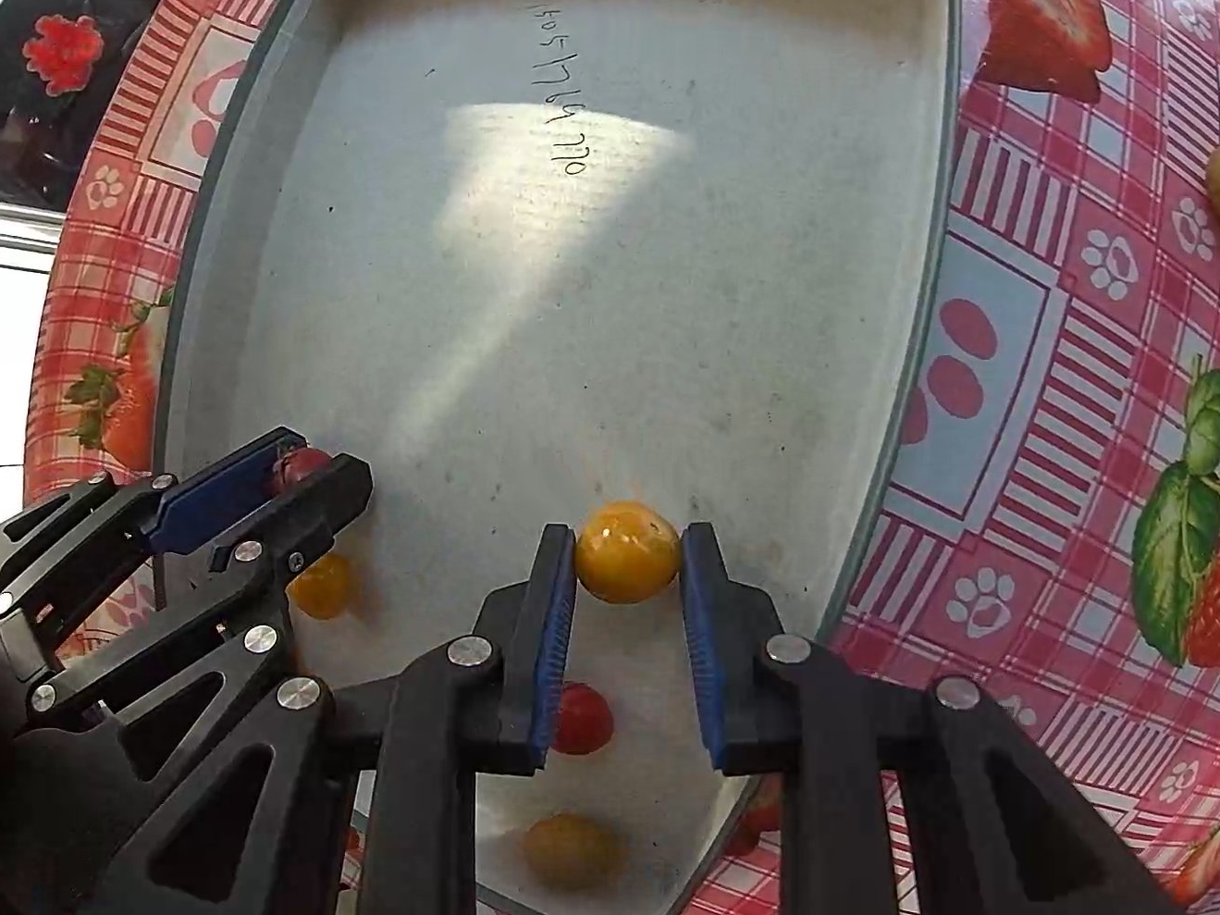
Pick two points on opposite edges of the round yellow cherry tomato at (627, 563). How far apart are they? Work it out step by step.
Real span ≈ 2.2 cm
Opposite edges: (627, 500), (627, 605)
Apparent span = 605 − 500 = 105 px
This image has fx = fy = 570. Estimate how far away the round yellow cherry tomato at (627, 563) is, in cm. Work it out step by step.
Distance = focal length × real span ÷ apparent span = 570 × 2.2 ÷ 105 = 11.9 cm
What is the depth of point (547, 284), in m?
0.140
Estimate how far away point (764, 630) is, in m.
0.087
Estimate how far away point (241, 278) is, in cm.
16.8
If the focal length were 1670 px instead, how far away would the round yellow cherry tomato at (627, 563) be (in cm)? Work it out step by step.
Distance = focal length × real span ÷ apparent span = 1670 × 2.2 ÷ 105 = 35.0 cm
